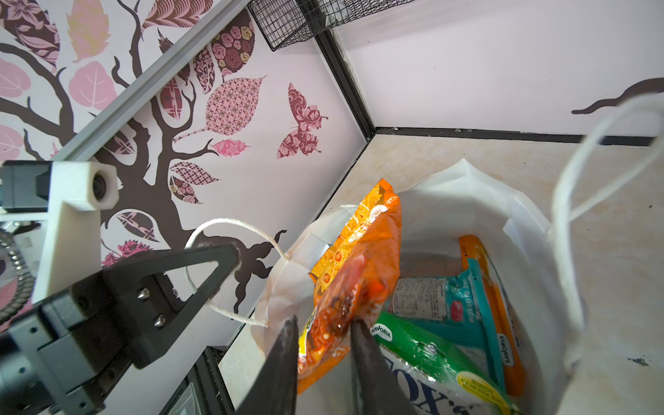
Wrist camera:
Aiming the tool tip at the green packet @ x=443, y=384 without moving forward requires 8.5 centimeters right and 9.3 centimeters down.
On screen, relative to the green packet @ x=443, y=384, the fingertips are higher.
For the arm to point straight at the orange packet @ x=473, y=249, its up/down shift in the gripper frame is 7.6 centimeters down.
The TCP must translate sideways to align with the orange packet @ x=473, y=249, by 16.9 centimeters right.
